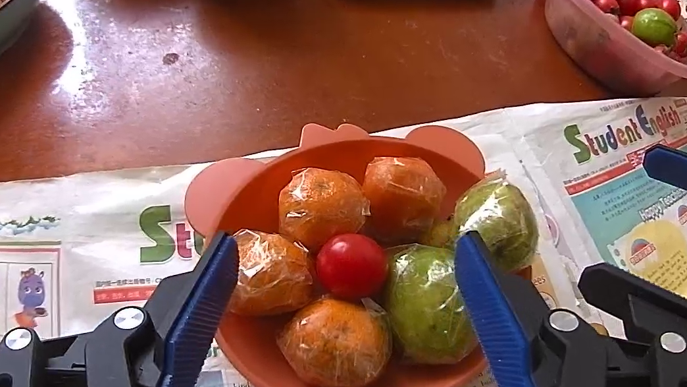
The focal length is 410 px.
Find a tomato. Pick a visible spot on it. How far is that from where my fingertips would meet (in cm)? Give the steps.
Where the fingertips would meet: at (343, 248), depth ≈ 13.1 cm
Tomato: at (352, 265), depth ≈ 16.0 cm
Forward = object depth - fingertip depth = 16.0 - 13.1 = 2.9 cm
Right of the fingertips ≈ 0.3 cm
Down from the fingertips ≈ 1.5 cm
Distance = √(forward² + right² + down²) = √(2.9² + 0.3² + 1.5²) = 3.3 cm
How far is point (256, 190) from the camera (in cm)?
19.2
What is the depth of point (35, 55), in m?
0.26
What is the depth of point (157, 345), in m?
0.07
